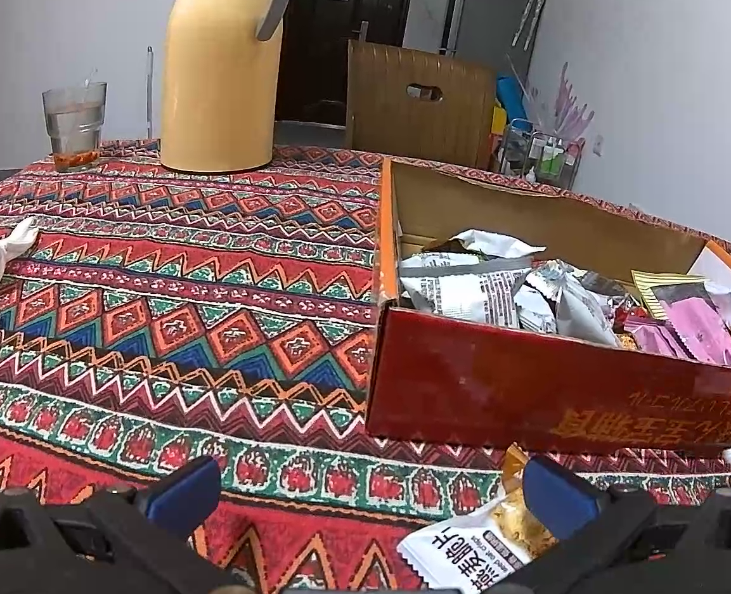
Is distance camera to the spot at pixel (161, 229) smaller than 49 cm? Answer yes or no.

yes

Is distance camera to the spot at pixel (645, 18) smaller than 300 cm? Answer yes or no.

yes

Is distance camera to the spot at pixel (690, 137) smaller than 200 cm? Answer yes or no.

yes

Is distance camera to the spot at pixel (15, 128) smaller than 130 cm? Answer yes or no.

no

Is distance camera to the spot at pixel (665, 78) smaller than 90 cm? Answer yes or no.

no

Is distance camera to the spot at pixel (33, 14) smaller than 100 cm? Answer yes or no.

no

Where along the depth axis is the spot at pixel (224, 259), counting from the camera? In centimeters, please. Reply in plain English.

The picture puts the spot at pixel (224, 259) at a depth of 34 cm.

